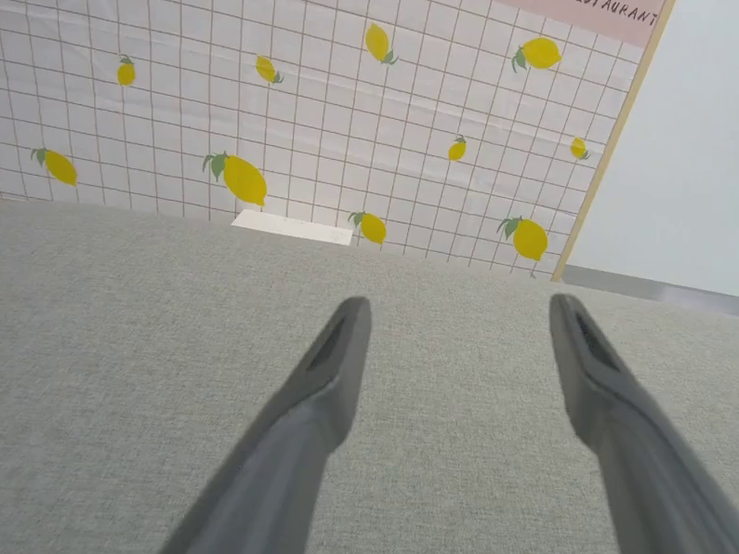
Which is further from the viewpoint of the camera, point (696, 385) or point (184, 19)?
point (184, 19)

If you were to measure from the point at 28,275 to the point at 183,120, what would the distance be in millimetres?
626

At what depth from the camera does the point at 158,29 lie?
2.615ft

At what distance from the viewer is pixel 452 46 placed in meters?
0.768

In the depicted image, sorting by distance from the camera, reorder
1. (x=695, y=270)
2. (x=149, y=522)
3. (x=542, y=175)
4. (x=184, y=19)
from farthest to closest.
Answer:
(x=695, y=270) → (x=542, y=175) → (x=184, y=19) → (x=149, y=522)

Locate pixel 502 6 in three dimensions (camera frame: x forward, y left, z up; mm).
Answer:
(729, -221, 460)

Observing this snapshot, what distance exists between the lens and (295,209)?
3.108 ft

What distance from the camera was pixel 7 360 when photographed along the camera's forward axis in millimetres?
260

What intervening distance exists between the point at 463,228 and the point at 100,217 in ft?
2.193

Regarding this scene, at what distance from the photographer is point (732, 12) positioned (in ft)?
2.588

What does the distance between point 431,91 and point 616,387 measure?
81.9 cm

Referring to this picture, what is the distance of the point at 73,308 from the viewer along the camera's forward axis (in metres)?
0.302

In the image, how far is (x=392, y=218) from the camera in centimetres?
93.9

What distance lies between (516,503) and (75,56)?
0.972 m

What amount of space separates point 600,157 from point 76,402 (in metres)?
0.897

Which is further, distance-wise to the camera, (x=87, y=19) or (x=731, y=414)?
(x=87, y=19)

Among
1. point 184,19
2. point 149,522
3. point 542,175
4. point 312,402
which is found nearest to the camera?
point 312,402

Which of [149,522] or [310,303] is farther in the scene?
[310,303]

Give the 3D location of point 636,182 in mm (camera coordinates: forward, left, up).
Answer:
(989, -631, 228)

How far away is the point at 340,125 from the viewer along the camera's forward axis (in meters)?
0.852

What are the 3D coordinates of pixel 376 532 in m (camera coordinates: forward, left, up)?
(0.199, -0.003, -0.112)

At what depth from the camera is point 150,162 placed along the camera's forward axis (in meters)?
0.923

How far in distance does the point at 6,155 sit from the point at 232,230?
2.576 ft
